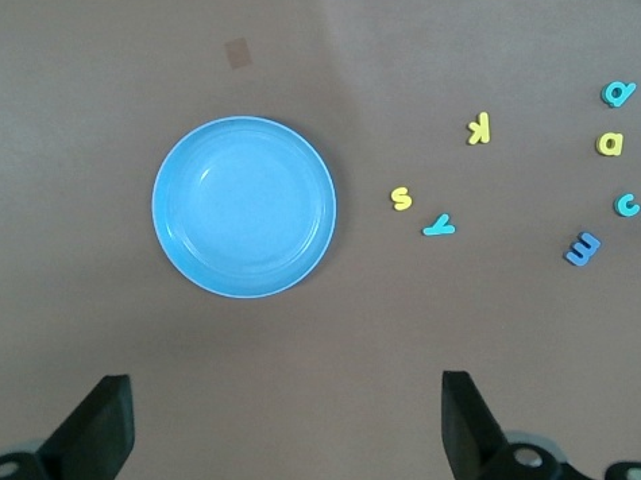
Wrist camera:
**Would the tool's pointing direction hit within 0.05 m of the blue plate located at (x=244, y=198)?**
No

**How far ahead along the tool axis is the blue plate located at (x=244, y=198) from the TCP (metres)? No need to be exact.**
0.42 m

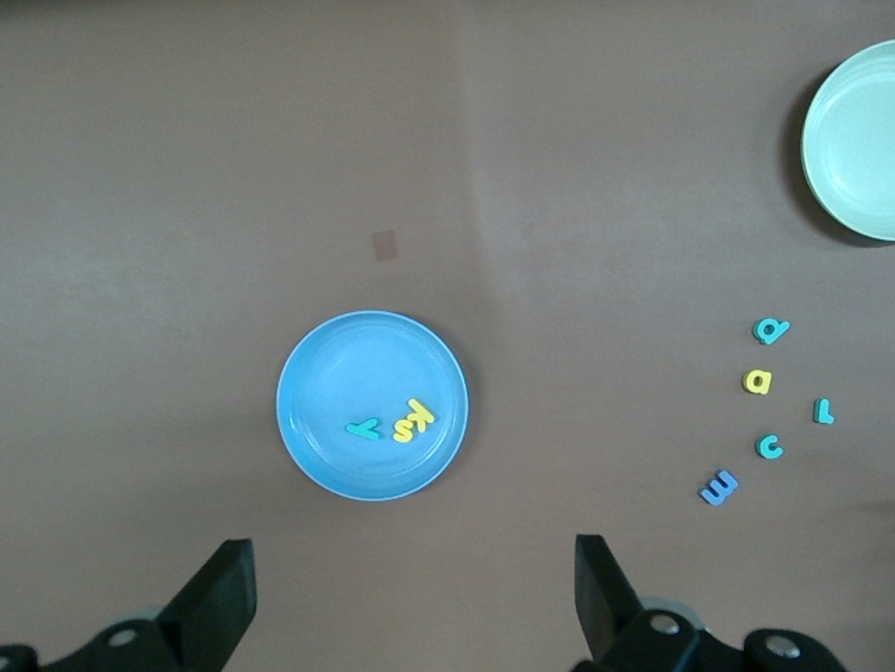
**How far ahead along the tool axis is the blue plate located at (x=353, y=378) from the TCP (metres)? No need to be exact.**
0.41 m

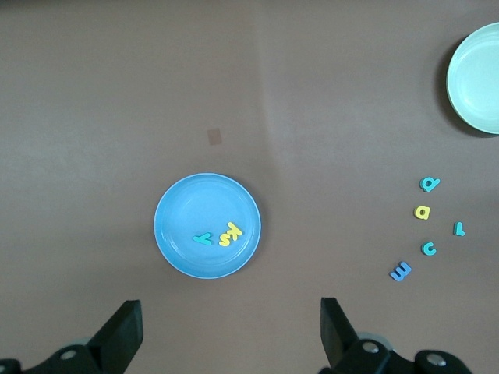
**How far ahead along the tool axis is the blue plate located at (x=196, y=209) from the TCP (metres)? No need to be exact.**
0.41 m

